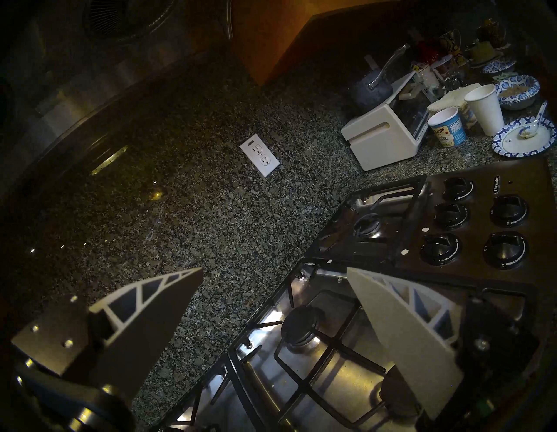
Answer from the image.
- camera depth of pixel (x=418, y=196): 43.1 cm
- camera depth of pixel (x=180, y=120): 51.0 cm
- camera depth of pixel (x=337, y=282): 40.2 cm
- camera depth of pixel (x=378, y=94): 58.8 cm
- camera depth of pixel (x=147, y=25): 33.7 cm
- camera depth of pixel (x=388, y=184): 54.0 cm
